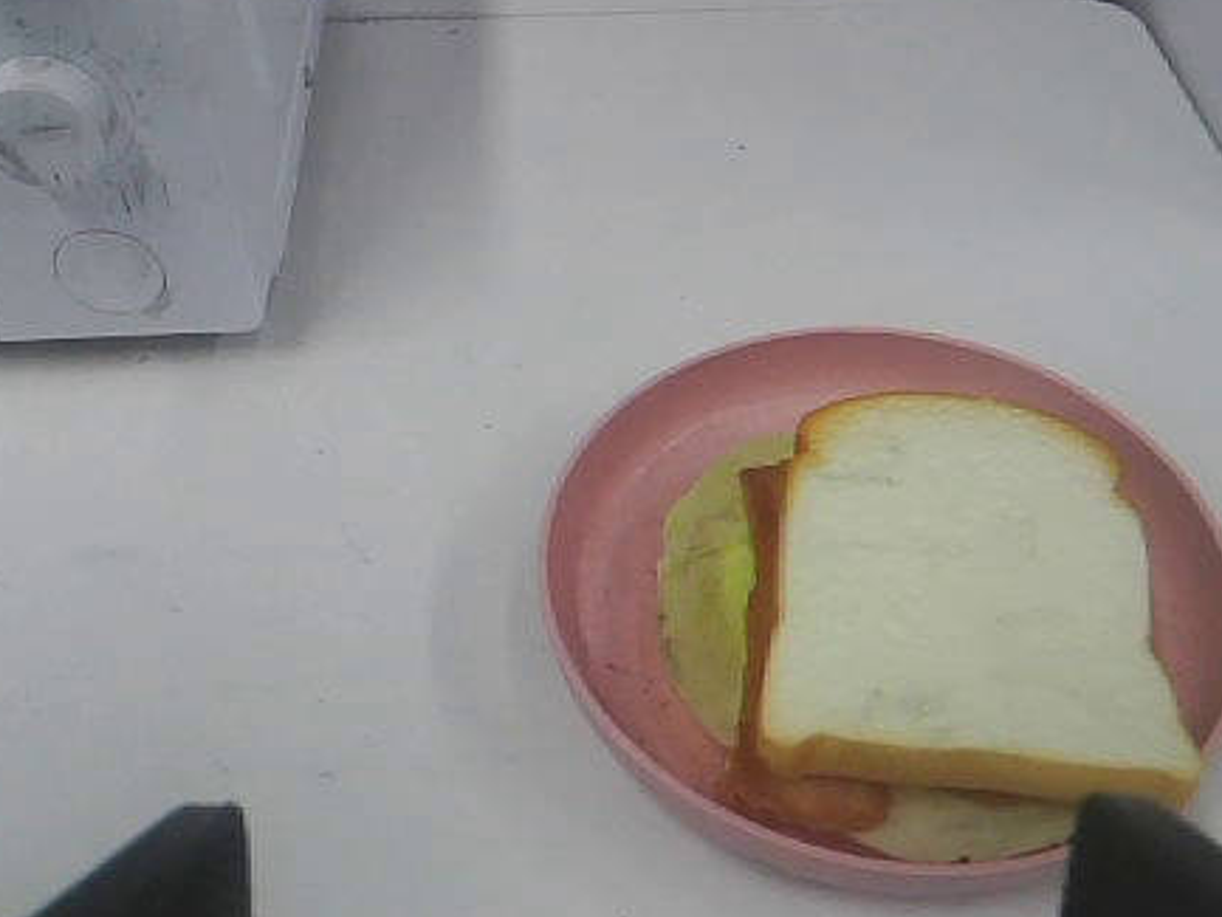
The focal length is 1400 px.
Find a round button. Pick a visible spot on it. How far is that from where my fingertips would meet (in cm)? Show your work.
Where the fingertips would meet: at (660, 902), depth ≈ 12.0 cm
Round button: at (108, 272), depth ≈ 48.3 cm
Forward = object depth - fingertip depth = 48.3 - 12.0 = 36.3 cm
Right of the fingertips ≈ -18.7 cm
Down from the fingertips ≈ -12.1 cm
Total distance = √(forward² + right² + down²) = √(36.3² + (-18.7)² + (-12.1)²) = 42.6 cm
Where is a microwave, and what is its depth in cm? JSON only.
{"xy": [32, 117], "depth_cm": 41.9}
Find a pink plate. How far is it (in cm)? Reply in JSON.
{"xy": [749, 390], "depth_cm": 48.7}
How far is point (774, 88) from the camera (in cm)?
64.5
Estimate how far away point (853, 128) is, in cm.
62.5
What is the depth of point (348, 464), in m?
0.487
